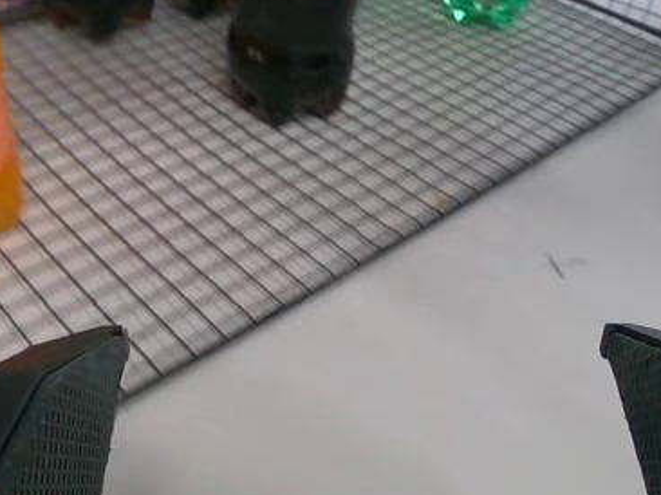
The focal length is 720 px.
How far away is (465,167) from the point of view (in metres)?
0.322

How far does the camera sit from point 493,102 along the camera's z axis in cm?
36.9

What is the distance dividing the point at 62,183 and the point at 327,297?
119mm

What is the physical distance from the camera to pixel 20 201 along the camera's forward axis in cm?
25.7

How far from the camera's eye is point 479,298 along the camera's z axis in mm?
257

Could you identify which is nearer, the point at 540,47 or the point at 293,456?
the point at 293,456

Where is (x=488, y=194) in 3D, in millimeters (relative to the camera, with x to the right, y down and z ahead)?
(67, -22, 308)

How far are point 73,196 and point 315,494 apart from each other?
6.16 inches

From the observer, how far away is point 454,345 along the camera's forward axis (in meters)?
0.239

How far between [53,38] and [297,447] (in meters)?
0.268

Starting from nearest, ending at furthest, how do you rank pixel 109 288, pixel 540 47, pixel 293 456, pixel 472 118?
pixel 293 456 → pixel 109 288 → pixel 472 118 → pixel 540 47

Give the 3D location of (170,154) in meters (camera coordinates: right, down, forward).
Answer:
(-0.069, -0.040, 0.304)

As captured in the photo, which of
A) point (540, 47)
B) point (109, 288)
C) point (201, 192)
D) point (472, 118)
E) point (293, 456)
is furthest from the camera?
point (540, 47)

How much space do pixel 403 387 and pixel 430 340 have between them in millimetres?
23

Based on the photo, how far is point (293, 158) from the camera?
0.312 metres

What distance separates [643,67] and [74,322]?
0.354 metres

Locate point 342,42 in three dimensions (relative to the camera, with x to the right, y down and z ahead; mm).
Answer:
(5, -89, 314)

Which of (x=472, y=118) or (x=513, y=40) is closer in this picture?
(x=472, y=118)

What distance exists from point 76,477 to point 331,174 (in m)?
0.235

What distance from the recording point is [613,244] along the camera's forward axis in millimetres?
292

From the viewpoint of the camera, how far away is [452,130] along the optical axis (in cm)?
34.4

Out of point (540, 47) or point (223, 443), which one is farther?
point (540, 47)

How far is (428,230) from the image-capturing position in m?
0.284
